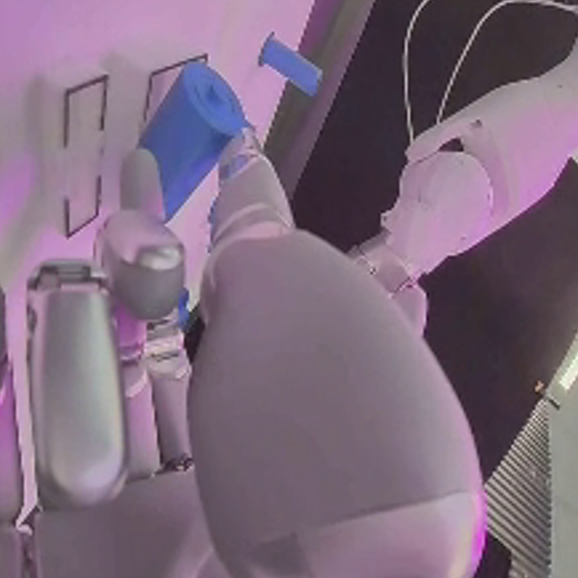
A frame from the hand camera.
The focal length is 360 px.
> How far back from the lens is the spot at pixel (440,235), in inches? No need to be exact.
It's about 14 in away.
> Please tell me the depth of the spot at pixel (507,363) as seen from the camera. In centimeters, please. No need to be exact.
102 cm, roughly.
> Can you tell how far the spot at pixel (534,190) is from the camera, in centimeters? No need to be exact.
The spot at pixel (534,190) sits about 34 cm away.
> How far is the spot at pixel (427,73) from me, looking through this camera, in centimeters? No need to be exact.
Estimated at 68 cm.
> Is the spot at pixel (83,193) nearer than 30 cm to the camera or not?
Yes.
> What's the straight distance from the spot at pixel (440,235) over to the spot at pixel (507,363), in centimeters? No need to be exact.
I get 88 cm.
